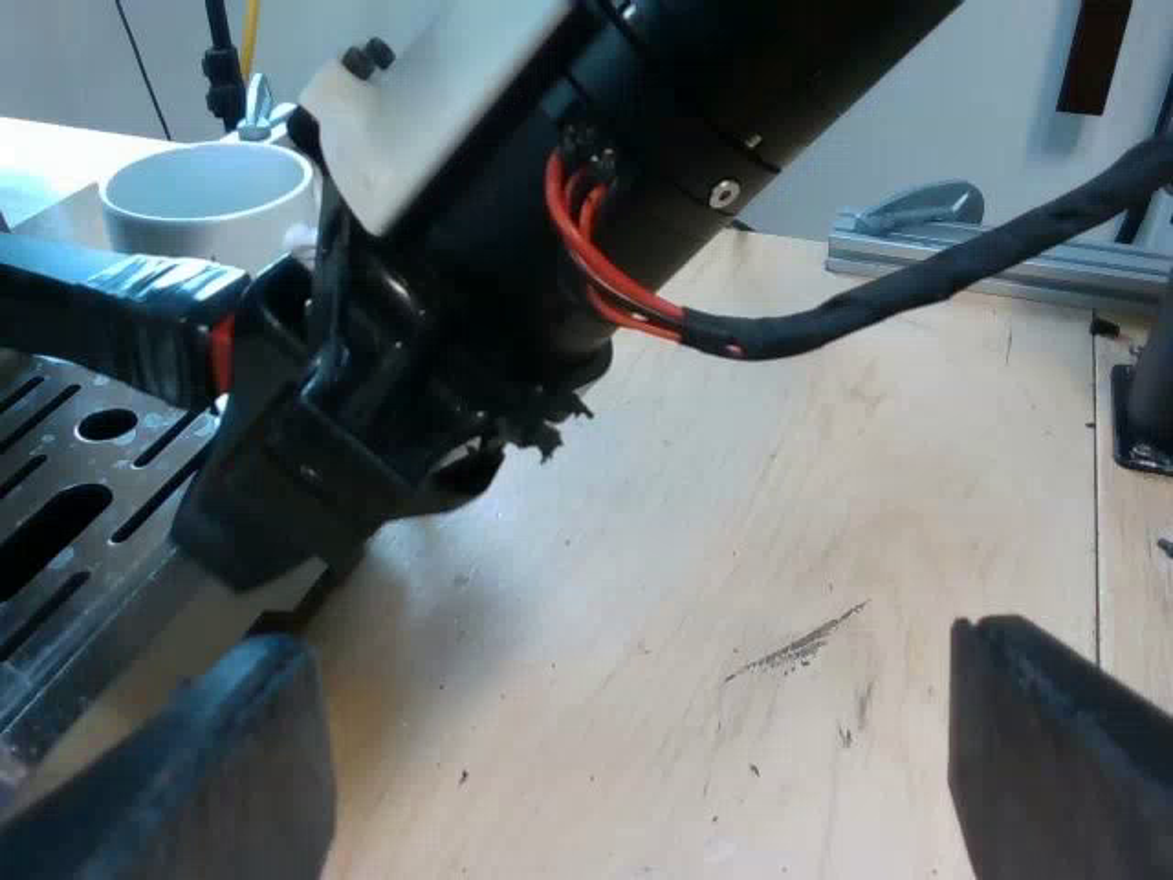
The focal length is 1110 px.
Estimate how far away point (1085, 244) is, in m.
0.578
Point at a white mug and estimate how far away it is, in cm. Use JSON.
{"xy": [202, 193], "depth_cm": 47.4}
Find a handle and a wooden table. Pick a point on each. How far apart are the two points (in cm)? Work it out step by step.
Handle: at (110, 303), depth ≈ 22.9 cm
Wooden table: at (734, 532), depth ≈ 41.8 cm
Offset in the image plane ≈ 16.1 cm
Depth offset = 41.8 - 22.9 = 18.9 cm
Total distance = √(offset in the image plane² + depth offset²) = √(16.1² + 18.9²) = 24.8 cm
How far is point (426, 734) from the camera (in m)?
0.338
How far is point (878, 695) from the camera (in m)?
0.353
